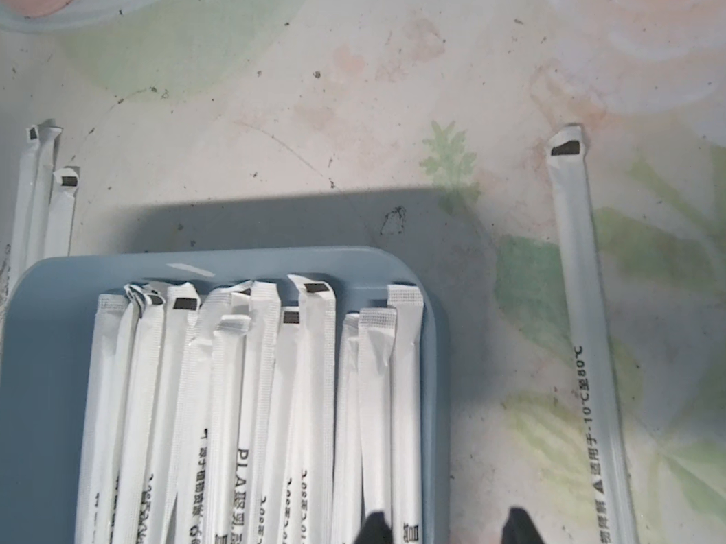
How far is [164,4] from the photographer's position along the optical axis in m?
0.256

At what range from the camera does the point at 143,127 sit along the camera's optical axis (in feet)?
0.837

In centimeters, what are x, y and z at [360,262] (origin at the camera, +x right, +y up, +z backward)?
(0.1, 0.3, -18.2)

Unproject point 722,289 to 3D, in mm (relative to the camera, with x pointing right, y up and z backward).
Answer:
(122, -6, -140)

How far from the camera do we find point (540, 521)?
16.0cm

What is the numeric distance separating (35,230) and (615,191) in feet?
0.964

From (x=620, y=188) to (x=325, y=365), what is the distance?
0.130 meters

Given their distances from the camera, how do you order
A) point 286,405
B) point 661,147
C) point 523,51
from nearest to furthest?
point 661,147, point 523,51, point 286,405

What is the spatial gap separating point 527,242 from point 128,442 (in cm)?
19.1

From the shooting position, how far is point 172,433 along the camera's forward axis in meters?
0.215

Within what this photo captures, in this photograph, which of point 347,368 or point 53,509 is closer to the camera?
point 347,368

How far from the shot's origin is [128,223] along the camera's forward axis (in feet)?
0.833

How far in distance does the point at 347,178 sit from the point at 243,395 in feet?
0.314

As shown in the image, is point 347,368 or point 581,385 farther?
point 347,368

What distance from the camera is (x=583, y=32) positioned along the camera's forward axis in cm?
16.5

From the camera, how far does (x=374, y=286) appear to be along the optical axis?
0.616ft

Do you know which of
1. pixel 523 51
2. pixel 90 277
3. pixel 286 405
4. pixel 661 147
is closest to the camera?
pixel 661 147

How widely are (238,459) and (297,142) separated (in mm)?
129

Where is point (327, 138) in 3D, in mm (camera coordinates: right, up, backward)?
(-14, 55, -209)

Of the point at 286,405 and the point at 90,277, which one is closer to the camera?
the point at 286,405

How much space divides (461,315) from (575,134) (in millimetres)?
77

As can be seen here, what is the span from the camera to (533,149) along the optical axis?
17.0 centimetres

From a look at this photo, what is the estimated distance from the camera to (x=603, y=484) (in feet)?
0.491
